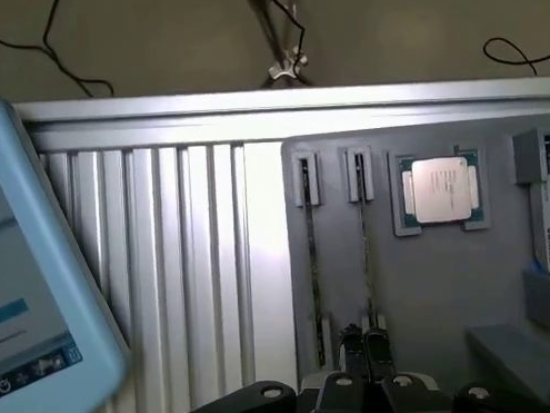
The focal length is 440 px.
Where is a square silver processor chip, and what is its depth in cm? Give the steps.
Position in the image: (441, 198)
Edges: (436, 158), (441, 221)
Apparent size = √((441 − 436)² + (221 − 158)²) = 63 px
Actual size ≈ 4.2 cm
Depth = focal length × actual size / apparent size = 440 × 4.2 / 63 = 29.3 cm
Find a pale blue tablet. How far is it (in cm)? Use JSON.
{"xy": [49, 348], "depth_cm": 27.7}
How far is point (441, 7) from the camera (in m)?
1.15
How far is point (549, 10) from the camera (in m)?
1.15
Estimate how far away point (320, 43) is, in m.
1.15
